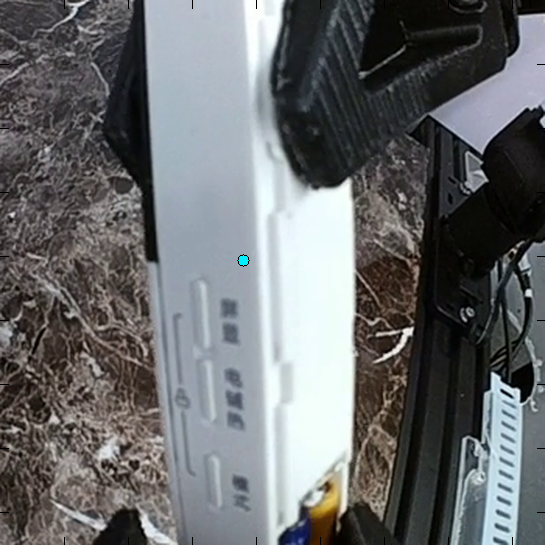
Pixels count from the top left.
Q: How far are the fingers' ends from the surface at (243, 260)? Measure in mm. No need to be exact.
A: ~58 mm
